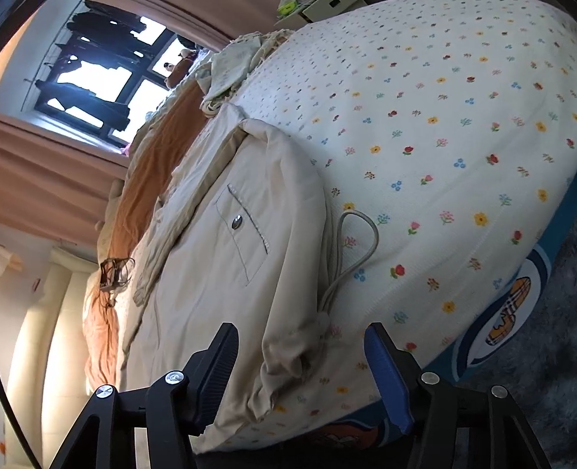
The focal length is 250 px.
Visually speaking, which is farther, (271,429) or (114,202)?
(114,202)

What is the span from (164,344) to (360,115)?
0.31m

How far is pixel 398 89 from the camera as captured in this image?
0.570ft

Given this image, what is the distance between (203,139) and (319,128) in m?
0.51

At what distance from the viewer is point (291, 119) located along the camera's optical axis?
0.27 metres

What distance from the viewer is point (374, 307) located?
0.12 metres

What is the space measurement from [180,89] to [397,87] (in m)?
1.00

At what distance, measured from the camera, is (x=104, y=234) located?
3.887ft

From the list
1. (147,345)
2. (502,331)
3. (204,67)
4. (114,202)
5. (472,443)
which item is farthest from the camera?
(114,202)

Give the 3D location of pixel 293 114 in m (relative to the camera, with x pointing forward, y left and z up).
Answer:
(0.270, -0.005, 0.139)

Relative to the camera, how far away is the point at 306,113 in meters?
0.25

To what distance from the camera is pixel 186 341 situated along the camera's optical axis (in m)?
0.22

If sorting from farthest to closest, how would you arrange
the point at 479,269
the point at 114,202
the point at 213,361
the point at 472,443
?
the point at 114,202, the point at 479,269, the point at 213,361, the point at 472,443

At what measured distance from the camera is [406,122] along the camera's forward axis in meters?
0.15

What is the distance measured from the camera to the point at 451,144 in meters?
0.12

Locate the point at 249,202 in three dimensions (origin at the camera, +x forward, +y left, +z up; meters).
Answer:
(0.240, 0.037, 0.031)

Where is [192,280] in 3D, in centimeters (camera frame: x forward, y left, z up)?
(27.0, 10.9, -5.0)

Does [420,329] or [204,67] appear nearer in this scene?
[420,329]

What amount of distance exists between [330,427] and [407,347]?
0.714 feet

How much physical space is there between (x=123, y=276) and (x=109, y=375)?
0.46m

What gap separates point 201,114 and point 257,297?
917mm

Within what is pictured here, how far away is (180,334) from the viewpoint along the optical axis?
0.23m

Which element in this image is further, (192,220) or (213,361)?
(192,220)
